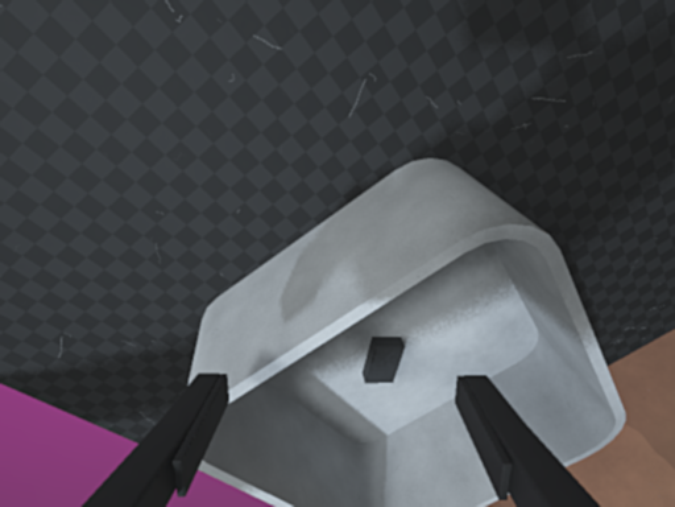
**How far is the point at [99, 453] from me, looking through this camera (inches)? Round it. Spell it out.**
fifty-eight inches

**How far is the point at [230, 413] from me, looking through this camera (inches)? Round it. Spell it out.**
eight inches

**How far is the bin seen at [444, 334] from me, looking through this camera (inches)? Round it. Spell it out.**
eleven inches

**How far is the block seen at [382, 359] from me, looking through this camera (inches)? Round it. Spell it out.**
ten inches

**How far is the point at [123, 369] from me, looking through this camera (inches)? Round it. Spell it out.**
ten inches

